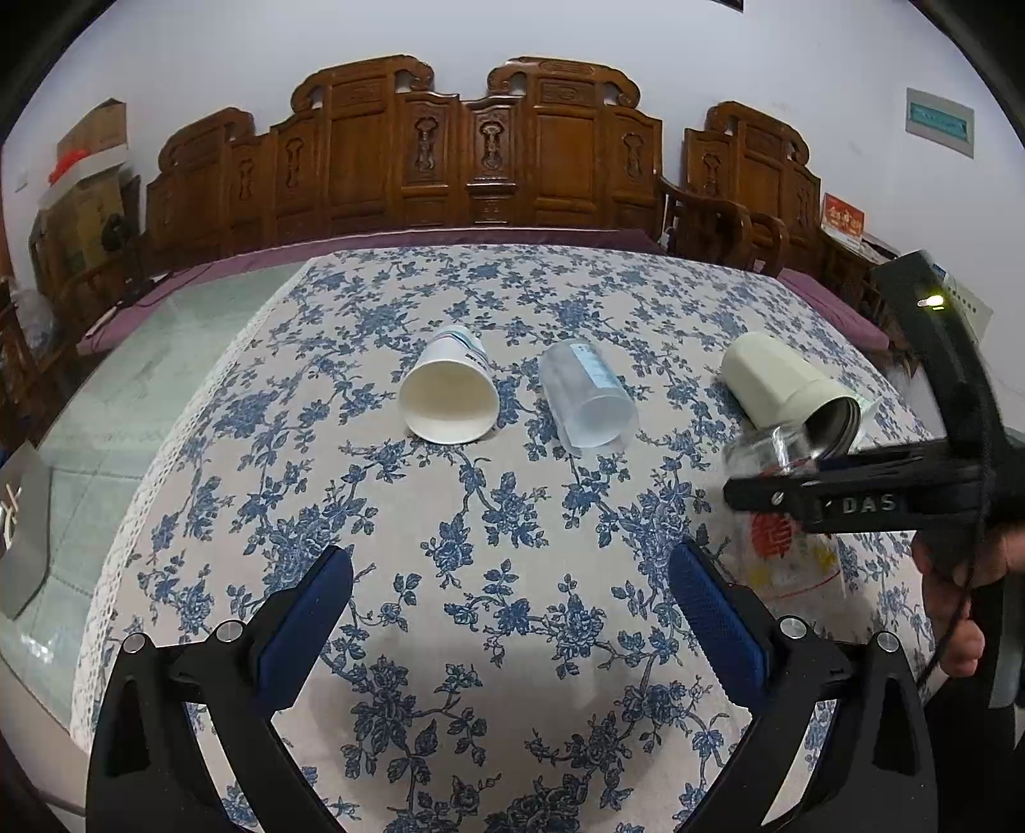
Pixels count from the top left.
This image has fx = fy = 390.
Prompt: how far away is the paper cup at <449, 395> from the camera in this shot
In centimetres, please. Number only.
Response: 26.8

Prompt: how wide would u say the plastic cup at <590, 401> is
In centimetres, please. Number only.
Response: 5.4

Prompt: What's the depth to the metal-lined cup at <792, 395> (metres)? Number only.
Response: 0.245

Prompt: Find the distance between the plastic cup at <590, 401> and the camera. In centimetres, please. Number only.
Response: 26.3

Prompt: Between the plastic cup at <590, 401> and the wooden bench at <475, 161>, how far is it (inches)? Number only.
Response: 47.0

